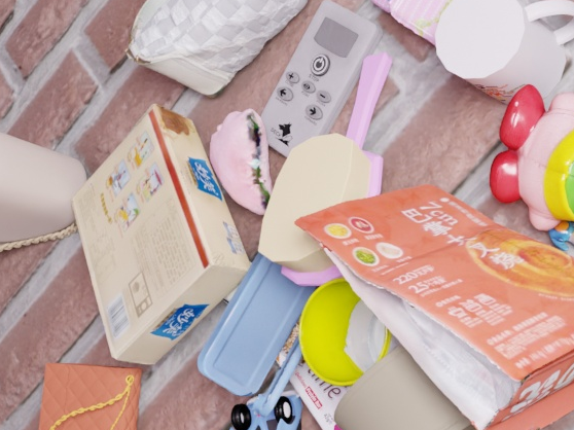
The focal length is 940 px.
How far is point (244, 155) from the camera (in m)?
0.89
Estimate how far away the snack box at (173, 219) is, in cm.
93.0
